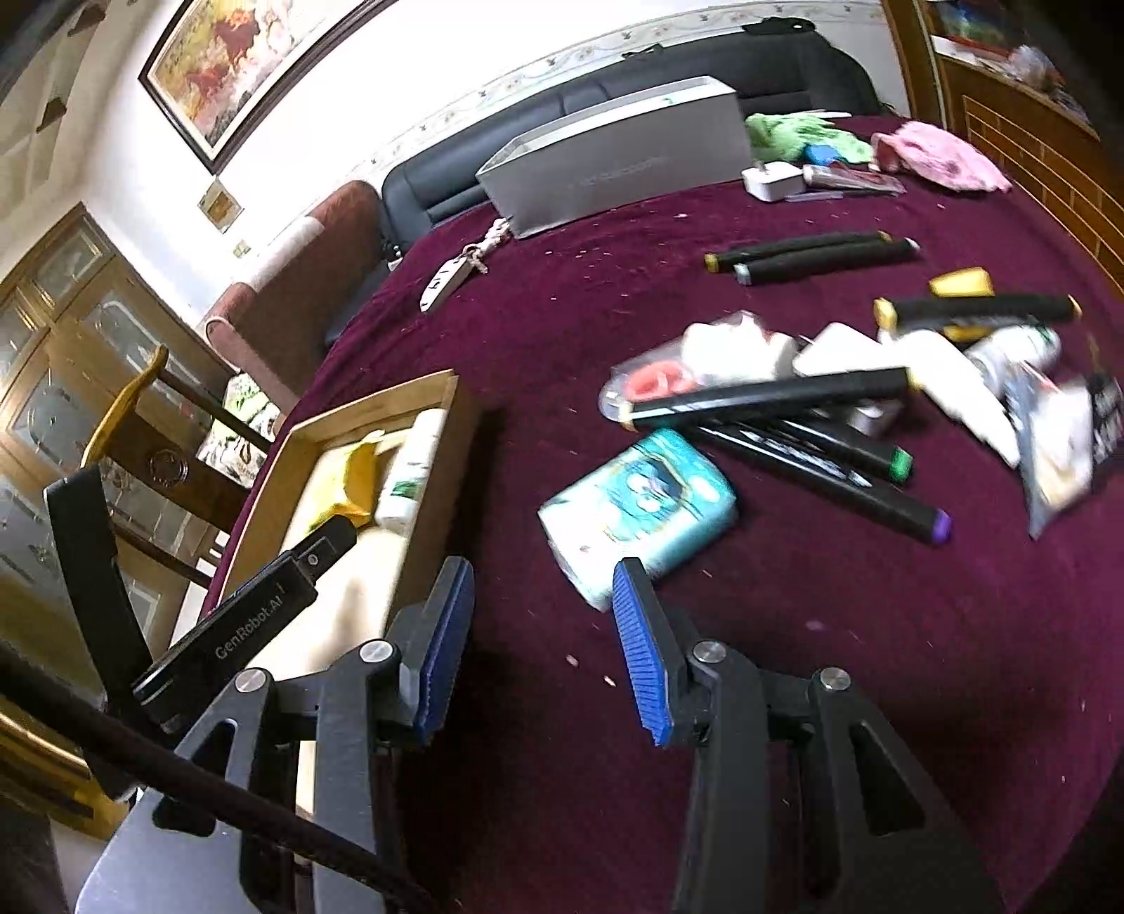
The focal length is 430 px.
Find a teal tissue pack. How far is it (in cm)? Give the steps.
Pixel: (657, 503)
Opposite edges: (560, 566), (714, 467)
Apparent span = sqrt((714 - 560)^2 + (566 - 467)^2) = 183 px
Physical span ≈ 8.0 cm
Depth = focal length * physical span / apparent span = 430 * 8.0 / 183 = 18.8 cm
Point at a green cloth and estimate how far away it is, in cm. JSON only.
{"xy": [778, 138], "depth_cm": 33.5}
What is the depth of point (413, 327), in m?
0.449
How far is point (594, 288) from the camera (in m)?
0.331
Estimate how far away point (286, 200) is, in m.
1.602
